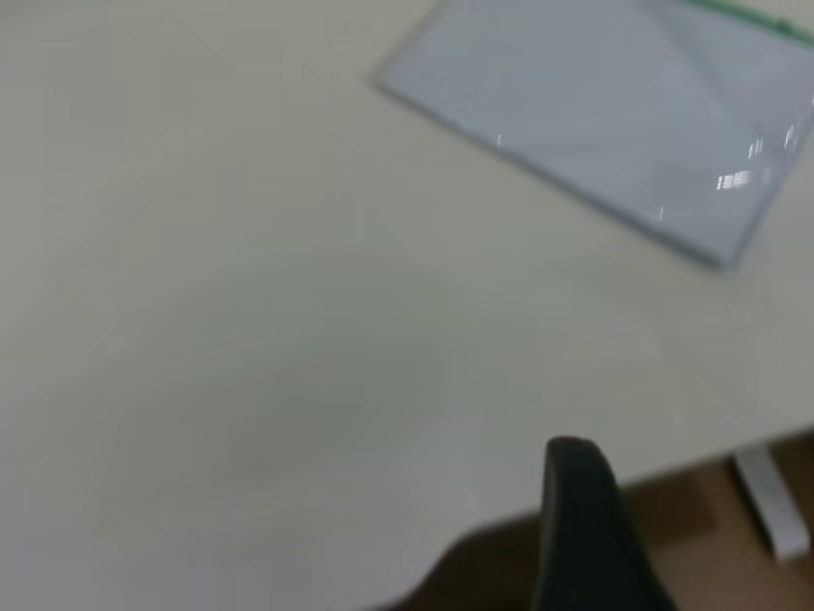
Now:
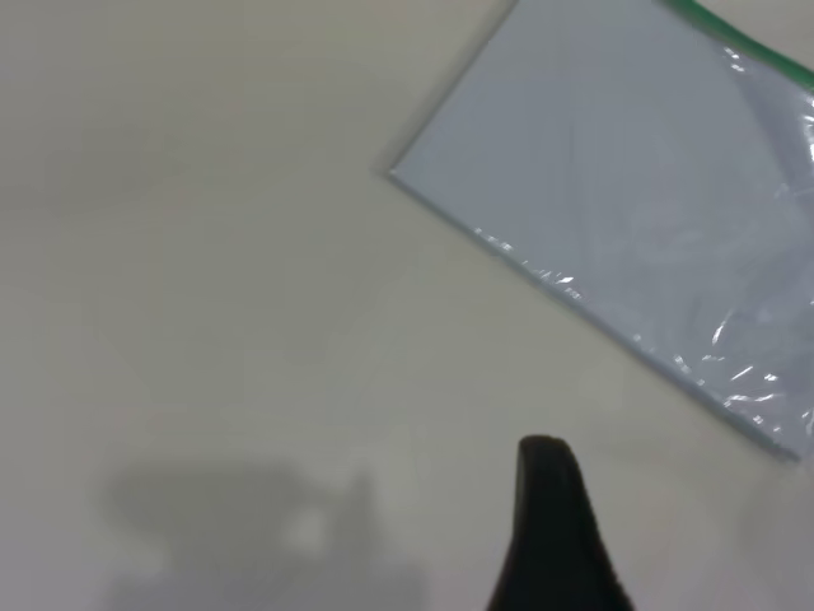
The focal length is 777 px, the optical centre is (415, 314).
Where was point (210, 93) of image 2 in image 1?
[245, 37]
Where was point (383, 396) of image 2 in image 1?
[368, 223]
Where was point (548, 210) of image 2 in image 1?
[504, 103]
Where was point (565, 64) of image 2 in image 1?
[517, 12]
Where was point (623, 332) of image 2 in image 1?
[568, 182]
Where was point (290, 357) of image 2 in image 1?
[296, 197]
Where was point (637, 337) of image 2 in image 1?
[580, 185]
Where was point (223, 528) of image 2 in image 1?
[239, 305]
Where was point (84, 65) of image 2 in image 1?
[158, 24]
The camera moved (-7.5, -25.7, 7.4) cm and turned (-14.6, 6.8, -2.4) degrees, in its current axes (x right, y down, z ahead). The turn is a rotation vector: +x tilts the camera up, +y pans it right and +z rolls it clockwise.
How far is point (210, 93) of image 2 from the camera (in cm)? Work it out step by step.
Same point in image 1: (245, 37)
Lens distortion: small
Corrected for the turn = (245, 37) rotated by (14.6, -6.8, 2.4) degrees = (131, -242)
Disparity in y = -242 - 93 = -335 px
Pixels from centre = -242 - 314 = -556 px
Depth = (focal length * move down - pixels from centre * move ahead) / disparity = (777 * (-25.7) - (-556) * 7.4) / (-335) = (-19968.9 - (-4114.4)) / (-335) = -15854.5 / (-335) = 47.3 cm
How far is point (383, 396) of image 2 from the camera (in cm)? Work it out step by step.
Same point in image 1: (368, 223)
Lens distortion: small
Corrected for the turn = (368, 223) rotated by (14.6, -6.8, 2.4) degrees = (276, 4)
Disparity in y = 4 - 396 = -392 px
Pixels from centre = 4 - 314 = -310 px
Depth = (focal length * move down - pixels from centre * move ahead) / disparity = (777 * (-25.7) - (-310) * 7.4) / (-392) = (-19968.9 - (-2294)) / (-392) = -17674.9 / (-392) = 45.1 cm
